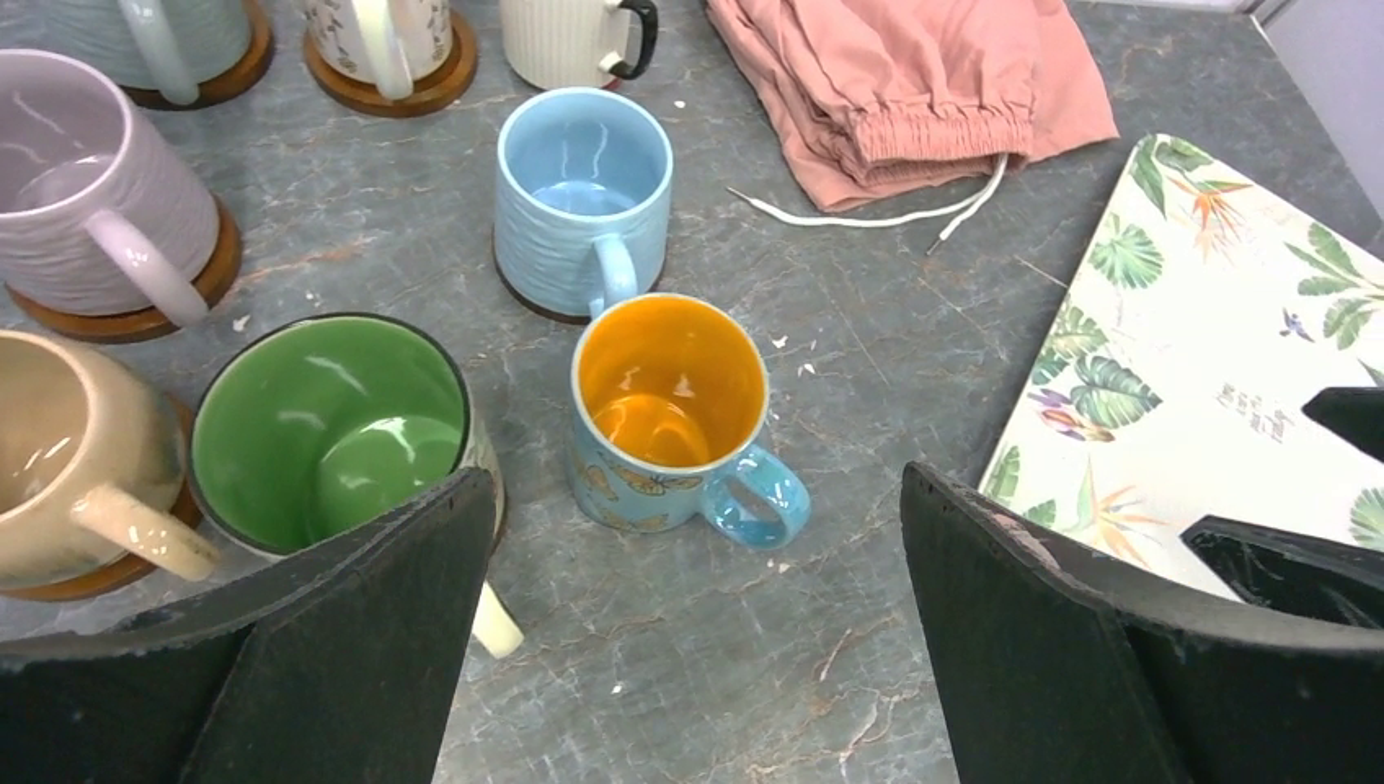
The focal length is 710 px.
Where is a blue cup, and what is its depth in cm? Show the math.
Pixel: (583, 180)
Endpoints: (577, 321), (589, 88)
Apparent size = sqrt((589 - 577)^2 + (321 - 88)^2) = 233 px
Real size: about 12.7 cm
Depth = focal length * real size / apparent size = 710 * 12.7 / 233 = 38.7 cm
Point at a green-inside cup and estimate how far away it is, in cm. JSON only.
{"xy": [328, 432], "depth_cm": 34.6}
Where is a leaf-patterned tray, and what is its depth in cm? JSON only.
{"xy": [1218, 322], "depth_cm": 53.0}
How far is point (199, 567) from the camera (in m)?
0.28
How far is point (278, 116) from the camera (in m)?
0.45
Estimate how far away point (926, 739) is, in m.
0.38
